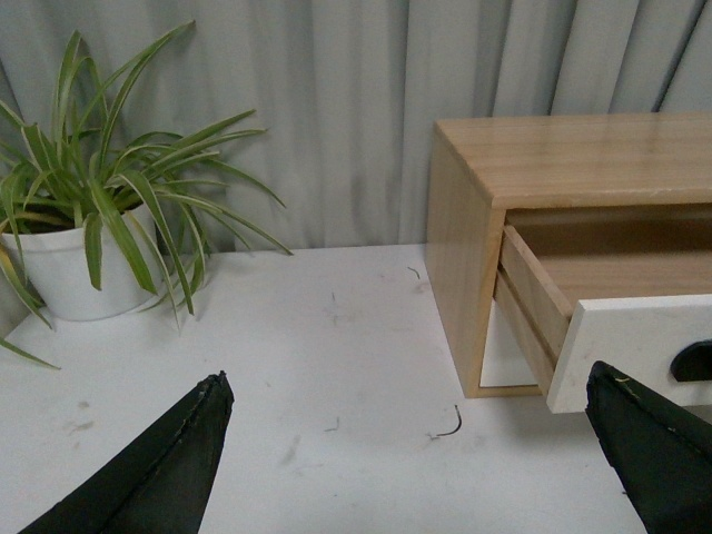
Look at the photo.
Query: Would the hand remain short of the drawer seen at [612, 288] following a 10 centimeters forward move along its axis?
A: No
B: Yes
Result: B
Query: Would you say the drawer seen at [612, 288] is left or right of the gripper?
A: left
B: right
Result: B
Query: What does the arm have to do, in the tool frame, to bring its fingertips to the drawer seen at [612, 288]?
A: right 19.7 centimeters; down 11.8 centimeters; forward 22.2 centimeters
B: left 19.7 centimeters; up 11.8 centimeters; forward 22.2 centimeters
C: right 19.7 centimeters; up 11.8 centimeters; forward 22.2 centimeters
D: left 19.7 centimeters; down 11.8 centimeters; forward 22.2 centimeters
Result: A
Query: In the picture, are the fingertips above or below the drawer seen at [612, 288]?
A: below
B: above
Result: A
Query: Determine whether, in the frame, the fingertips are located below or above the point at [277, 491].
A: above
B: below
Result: A
